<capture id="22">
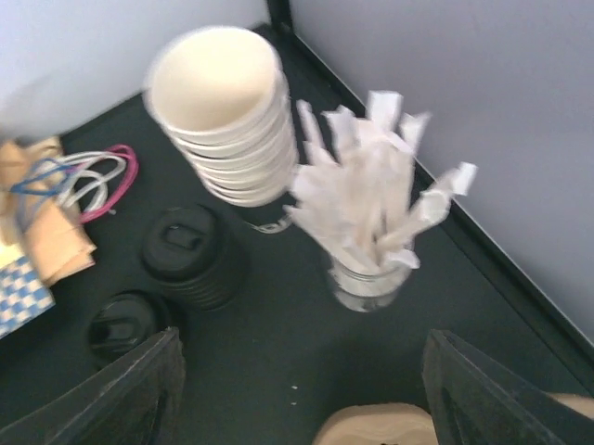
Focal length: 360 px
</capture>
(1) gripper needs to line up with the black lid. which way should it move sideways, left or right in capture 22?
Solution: left
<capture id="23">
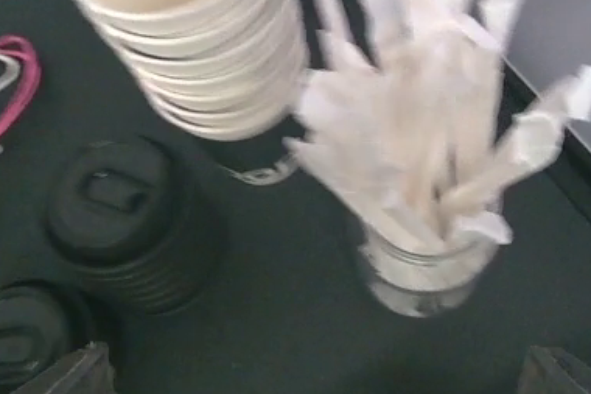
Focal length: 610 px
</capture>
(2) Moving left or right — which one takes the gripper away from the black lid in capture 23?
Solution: right
